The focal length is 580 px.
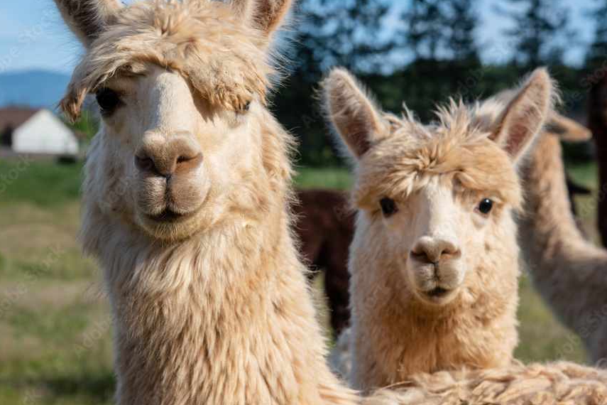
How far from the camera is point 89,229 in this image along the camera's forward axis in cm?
199

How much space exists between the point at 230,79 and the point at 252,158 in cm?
30

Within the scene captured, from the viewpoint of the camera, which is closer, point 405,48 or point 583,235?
point 583,235

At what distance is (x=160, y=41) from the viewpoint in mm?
1836

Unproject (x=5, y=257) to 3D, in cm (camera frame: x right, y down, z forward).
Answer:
(-645, 119, 1240)

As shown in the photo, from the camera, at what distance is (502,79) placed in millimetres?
35299

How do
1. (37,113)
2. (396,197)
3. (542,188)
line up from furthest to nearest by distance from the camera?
(37,113) → (542,188) → (396,197)

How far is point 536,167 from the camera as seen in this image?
5.14 meters

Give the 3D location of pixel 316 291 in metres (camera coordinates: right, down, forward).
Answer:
(0.06, 0.38, 2.45)

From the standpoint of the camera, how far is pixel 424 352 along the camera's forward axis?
278 centimetres

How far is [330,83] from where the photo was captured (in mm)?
3197

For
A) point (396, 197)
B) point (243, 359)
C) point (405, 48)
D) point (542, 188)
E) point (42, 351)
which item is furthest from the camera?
point (405, 48)

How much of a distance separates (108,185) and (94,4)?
72 centimetres

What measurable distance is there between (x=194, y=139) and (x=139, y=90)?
31 centimetres

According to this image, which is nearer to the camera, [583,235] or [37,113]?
[583,235]

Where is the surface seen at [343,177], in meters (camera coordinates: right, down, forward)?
(1.40, -0.86, 20.38)

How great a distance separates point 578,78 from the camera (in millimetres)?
35722

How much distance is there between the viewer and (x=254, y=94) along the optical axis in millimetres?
2008

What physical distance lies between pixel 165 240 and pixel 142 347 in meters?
0.35

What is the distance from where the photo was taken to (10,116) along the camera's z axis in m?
67.4

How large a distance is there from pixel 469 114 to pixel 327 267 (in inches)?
150

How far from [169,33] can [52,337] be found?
22.9 ft
